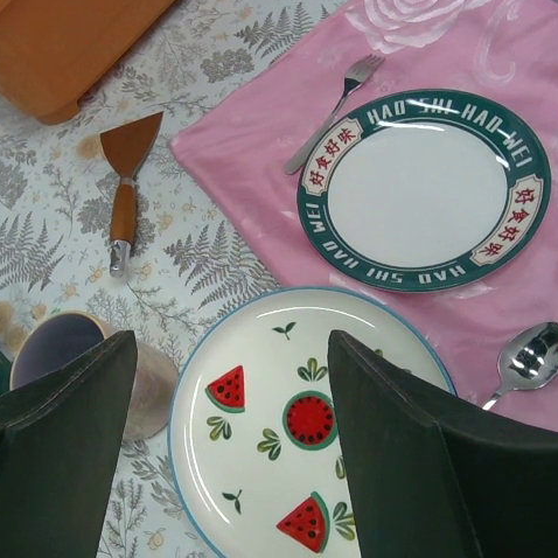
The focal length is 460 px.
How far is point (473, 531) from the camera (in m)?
0.063
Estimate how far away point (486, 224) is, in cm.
36.8
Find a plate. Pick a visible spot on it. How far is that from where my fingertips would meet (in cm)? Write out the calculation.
Where the fingertips would meet: pixel (230, 342), depth ≈ 14.9 cm
Plate: pixel (425, 189), depth ≈ 39.7 cm
Forward = object depth − fingertip depth = 39.7 − 14.9 = 24.8 cm
Right of the fingertips ≈ 16.7 cm
Down from the fingertips ≈ -10.0 cm
Total distance = √(forward² + right² + down²) = √(24.8² + 16.7² + (-10.0)²) = 31.5 cm
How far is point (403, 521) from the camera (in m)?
0.084
